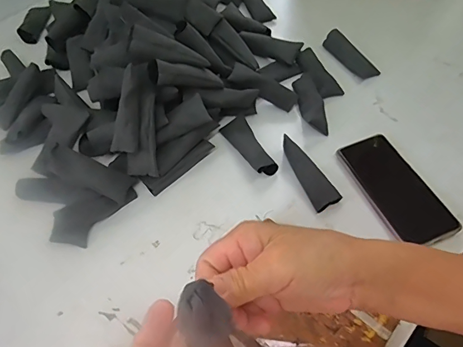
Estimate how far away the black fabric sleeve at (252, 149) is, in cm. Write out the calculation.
Edge pixels: (230, 121), (270, 175)
Actual size ≈ 9.2 cm
Size in the image = sqrt((270 - 230)^2 + (175 - 121)^2) = 67 px
Focal length ≈ 390 px
Distance = focal length * actual size / size in the image = 390 * 9.2 / 67 = 53.6 cm
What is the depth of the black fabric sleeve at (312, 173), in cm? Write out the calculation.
Edge pixels: (284, 134), (329, 205)
Actual size ≈ 10.9 cm
Size in the image = sqrt((329 - 284)^2 + (205 - 134)^2) = 84 px
Distance = focal length * actual size / size in the image = 390 * 10.9 / 84 = 50.6 cm
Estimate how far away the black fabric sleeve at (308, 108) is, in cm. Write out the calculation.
Edge pixels: (306, 73), (324, 135)
Actual size ≈ 9.4 cm
Size in the image = sqrt((324 - 306)^2 + (135 - 73)^2) = 65 px
Distance = focal length * actual size / size in the image = 390 * 9.4 / 65 = 56.4 cm
